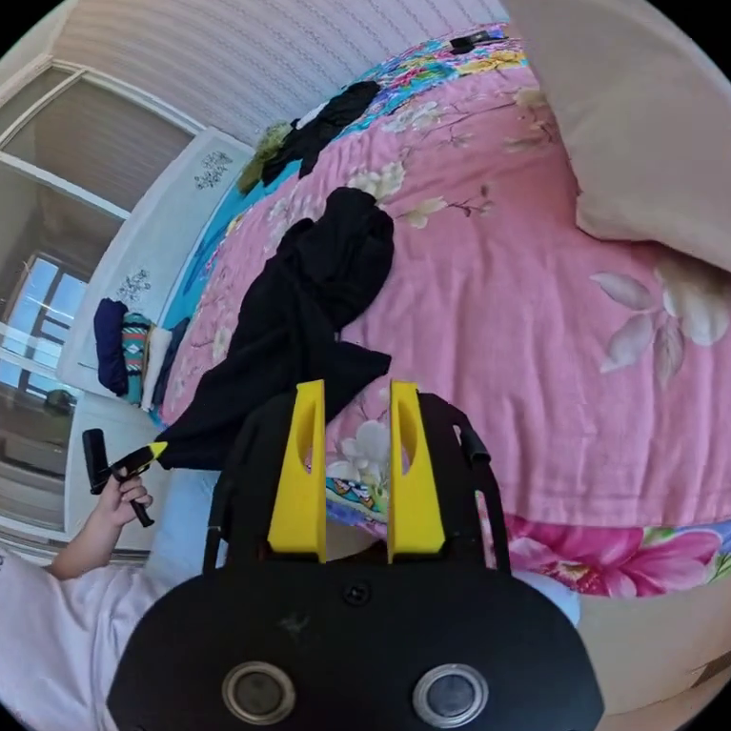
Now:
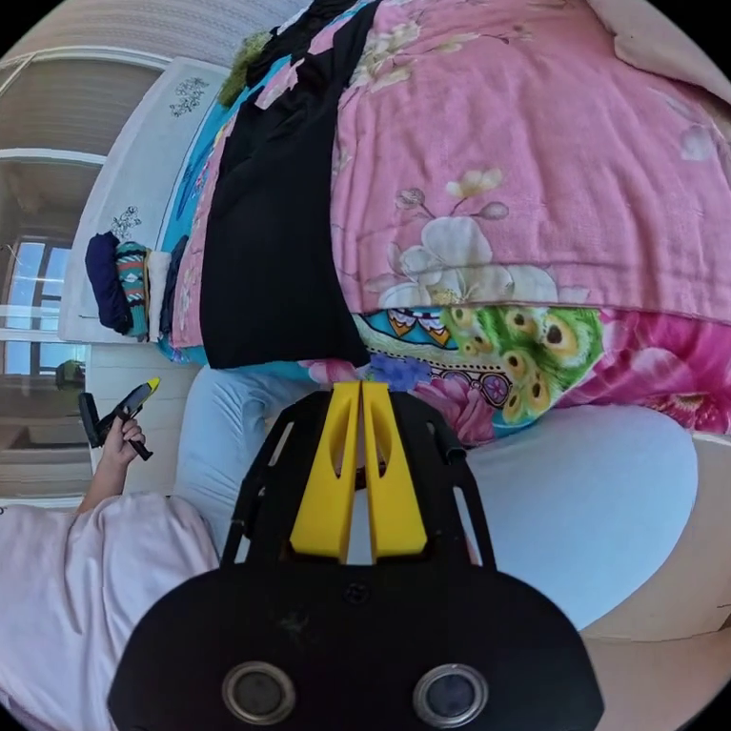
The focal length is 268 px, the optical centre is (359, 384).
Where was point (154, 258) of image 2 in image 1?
[157, 334]
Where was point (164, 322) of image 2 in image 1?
[157, 395]
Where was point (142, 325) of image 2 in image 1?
[136, 394]
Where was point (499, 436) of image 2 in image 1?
hidden
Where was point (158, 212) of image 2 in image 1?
[167, 282]
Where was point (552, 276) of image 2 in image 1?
hidden
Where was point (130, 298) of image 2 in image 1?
[129, 368]
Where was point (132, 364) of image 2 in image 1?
[123, 420]
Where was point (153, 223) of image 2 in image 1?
[161, 292]
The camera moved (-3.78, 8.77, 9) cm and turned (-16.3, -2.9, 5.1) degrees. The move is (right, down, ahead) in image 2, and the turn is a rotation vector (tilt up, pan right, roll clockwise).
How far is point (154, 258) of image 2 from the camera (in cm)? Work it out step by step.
Match in image 1: (157, 334)
Lens distortion: too large to triangulate
Depth by eye ≈ 75.3 cm
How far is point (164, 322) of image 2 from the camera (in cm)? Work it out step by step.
Match in image 1: (157, 395)
Lens distortion: too large to triangulate
Depth by eye ≈ 83.1 cm
